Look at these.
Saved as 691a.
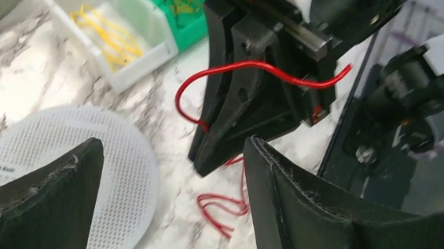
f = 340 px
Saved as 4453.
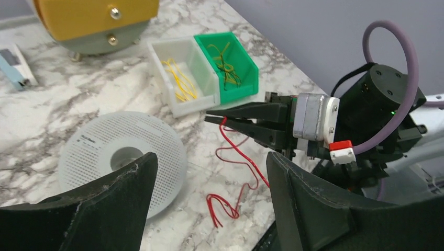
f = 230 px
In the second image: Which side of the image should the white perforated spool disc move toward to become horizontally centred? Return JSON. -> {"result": "right"}
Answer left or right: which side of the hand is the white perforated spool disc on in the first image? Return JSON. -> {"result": "left"}
